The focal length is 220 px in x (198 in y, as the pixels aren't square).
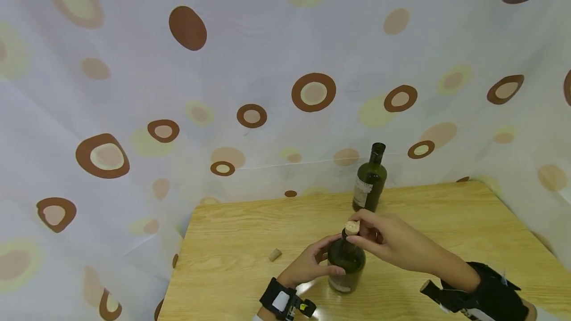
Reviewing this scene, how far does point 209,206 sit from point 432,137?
0.749 meters

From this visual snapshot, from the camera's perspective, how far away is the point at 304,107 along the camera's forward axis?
0.528 m

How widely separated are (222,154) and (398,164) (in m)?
0.535

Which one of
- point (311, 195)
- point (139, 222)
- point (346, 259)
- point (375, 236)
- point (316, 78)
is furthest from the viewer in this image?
point (311, 195)

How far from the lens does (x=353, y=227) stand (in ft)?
1.156

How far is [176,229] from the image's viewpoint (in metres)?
0.674

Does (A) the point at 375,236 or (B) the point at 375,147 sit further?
(B) the point at 375,147

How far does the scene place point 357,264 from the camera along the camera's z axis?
1.417ft

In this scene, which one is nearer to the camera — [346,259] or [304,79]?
[346,259]

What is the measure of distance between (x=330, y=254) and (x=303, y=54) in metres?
0.446

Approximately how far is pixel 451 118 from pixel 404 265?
0.467 metres

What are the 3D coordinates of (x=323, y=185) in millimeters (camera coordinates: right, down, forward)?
(144, 90, 747)

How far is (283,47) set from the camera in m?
0.432

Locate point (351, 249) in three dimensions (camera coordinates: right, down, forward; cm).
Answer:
(12.9, 17.6, 40.0)

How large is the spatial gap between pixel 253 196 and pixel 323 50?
1.802ft

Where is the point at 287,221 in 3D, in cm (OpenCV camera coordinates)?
(2.5, 21.8, 72.4)

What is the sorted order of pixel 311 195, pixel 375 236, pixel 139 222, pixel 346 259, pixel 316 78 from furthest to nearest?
pixel 311 195, pixel 139 222, pixel 316 78, pixel 346 259, pixel 375 236

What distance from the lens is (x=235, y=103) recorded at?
0.523 m

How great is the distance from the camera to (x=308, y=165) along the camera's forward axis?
2.196 feet

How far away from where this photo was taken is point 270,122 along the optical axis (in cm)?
56.5

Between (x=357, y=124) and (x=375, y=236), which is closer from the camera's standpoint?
(x=375, y=236)

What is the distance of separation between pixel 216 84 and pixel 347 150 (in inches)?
15.23

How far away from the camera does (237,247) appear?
679 mm
